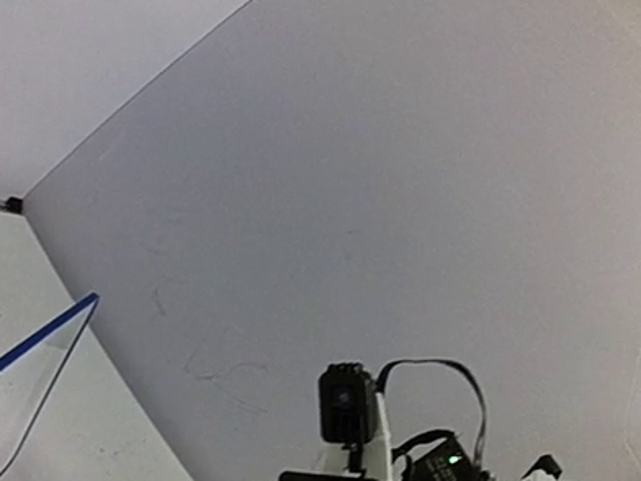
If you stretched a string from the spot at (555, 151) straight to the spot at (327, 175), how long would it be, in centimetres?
34

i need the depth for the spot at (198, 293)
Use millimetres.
828

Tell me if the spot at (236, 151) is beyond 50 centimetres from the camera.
yes

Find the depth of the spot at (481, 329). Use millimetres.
765

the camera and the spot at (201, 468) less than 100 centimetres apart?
yes

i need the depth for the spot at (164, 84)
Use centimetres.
87

